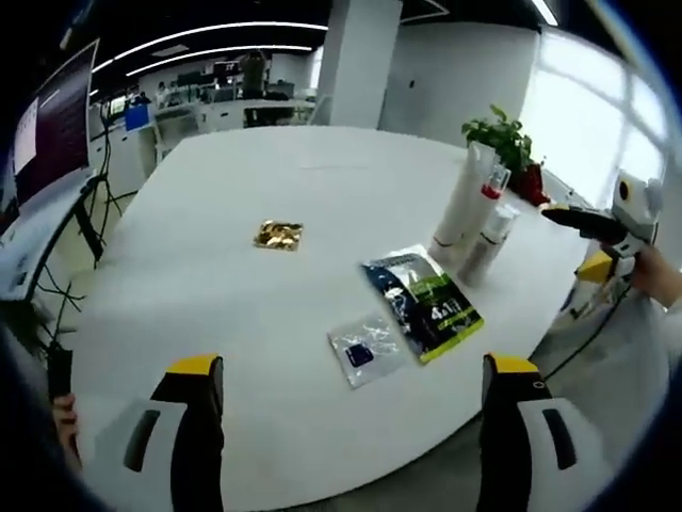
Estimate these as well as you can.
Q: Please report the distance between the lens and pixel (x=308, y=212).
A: about 380 mm
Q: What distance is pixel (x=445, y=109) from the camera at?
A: about 2323 mm
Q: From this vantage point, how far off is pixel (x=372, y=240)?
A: about 347 mm
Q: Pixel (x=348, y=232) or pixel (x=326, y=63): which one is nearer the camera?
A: pixel (x=348, y=232)
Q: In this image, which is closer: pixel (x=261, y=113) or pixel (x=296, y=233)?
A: pixel (x=296, y=233)
